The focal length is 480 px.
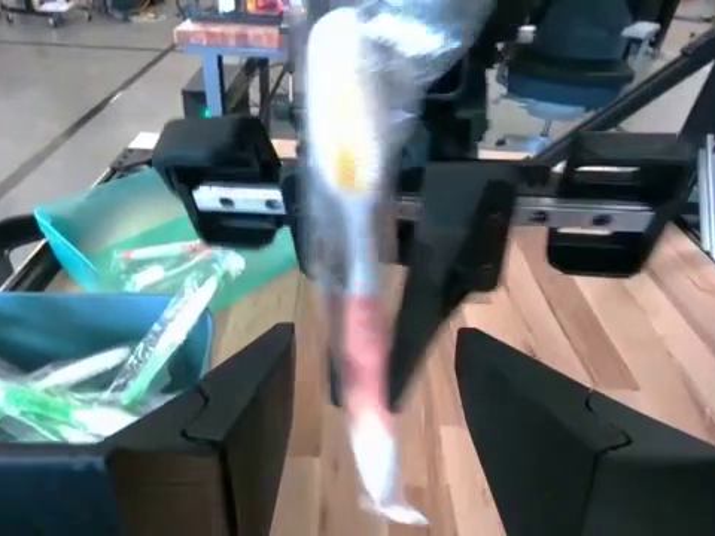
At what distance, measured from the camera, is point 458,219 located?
0.510ft

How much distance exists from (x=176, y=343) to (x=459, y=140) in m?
0.229

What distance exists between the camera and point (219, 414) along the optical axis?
0.214 feet

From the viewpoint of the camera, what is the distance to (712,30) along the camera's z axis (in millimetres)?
546

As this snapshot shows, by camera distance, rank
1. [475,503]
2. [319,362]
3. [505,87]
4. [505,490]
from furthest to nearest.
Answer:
[505,87]
[319,362]
[475,503]
[505,490]

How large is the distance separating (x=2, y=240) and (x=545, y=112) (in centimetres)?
256.5

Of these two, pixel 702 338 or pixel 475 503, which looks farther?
pixel 702 338

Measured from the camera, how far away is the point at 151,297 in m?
0.337

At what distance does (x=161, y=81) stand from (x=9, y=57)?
4.801 ft

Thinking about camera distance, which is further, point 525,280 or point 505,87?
point 505,87

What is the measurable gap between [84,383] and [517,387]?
1.006 ft

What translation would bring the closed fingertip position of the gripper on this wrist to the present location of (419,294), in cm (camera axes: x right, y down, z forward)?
(1.4, -1.2, 3.8)

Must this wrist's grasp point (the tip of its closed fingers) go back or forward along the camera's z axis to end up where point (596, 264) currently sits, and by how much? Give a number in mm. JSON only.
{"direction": "forward", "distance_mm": 79}

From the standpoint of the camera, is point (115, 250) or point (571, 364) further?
point (115, 250)

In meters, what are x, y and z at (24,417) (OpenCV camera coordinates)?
(-0.193, 0.087, 0.267)

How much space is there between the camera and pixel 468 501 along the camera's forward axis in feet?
1.049

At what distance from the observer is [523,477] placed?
78mm

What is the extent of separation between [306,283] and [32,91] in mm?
3902

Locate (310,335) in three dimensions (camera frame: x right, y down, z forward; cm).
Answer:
(-4.3, 6.1, 43.4)

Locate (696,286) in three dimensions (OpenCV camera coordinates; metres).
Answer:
(0.368, 0.020, 0.539)

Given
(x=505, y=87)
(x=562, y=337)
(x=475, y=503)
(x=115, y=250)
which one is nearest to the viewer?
(x=475, y=503)

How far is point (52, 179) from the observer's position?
7.850ft

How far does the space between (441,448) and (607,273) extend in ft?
0.692

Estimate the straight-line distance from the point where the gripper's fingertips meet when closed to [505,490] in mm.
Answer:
38

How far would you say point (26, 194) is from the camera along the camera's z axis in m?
2.271

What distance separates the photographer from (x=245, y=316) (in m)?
0.446

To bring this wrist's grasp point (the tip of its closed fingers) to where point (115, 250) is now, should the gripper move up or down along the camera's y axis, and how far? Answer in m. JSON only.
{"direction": "up", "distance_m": 0.038}
